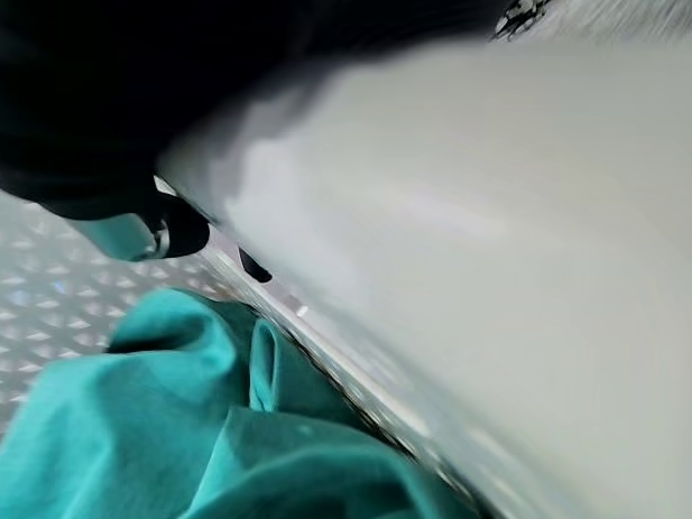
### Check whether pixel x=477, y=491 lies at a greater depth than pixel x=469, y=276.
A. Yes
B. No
A

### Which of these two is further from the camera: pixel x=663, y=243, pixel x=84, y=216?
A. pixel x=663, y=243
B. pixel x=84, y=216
B

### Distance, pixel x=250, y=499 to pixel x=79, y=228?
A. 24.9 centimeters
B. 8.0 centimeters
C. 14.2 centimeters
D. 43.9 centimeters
B

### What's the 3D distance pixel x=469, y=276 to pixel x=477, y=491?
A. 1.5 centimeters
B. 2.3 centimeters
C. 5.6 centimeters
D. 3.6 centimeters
C

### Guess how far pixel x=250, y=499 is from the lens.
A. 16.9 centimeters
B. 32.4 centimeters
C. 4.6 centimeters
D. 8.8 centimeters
D

